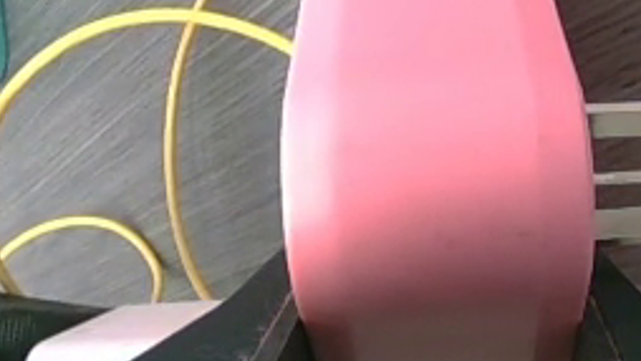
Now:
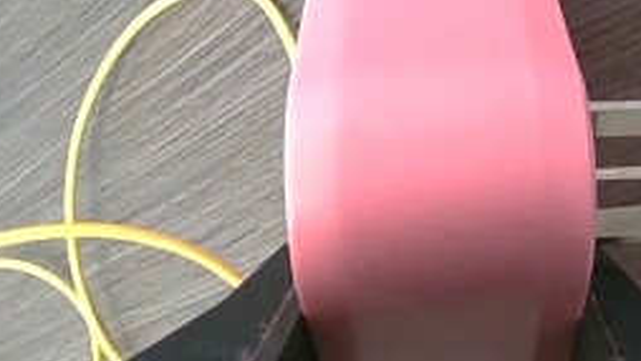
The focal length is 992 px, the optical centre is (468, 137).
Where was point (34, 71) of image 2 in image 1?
[110, 30]
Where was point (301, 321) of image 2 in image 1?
on the gripper
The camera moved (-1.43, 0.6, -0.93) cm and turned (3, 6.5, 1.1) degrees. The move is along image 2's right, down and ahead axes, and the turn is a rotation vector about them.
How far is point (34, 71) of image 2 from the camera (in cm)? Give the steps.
Match in image 1: (110, 30)
Lens distortion: small
Corrected for the turn = (110, 30) rotated by (-3, -6.5, -1.1) degrees = (-23, 87)
Disparity in x = -23 - 34 = -57 px
Pixels from centre = -23 - 468 = -491 px
Depth = (focal length * move right - pixels from centre * move ahead) / disparity = (992 * (-1.43) - (-491) * (-0.93)) / (-57) = (-1418.56 - 456.63) / (-57) = -1875.19 / (-57) = 32.9 cm
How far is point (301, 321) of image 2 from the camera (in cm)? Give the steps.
Match in image 1: it moves with the camera, so can't triangulate
Depth by eye ≈ 10.7 cm
